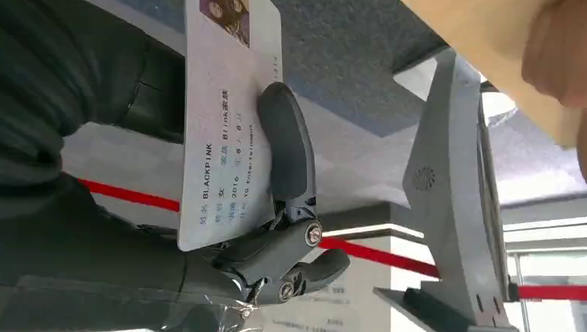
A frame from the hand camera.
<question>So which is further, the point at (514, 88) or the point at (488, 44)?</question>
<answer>The point at (514, 88)</answer>
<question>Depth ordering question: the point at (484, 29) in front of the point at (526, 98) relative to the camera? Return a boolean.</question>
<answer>True</answer>
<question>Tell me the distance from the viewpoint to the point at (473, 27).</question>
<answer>0.268 metres</answer>
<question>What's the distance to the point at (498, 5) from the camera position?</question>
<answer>0.250 metres</answer>
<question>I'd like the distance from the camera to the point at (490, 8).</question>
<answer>0.252 metres</answer>
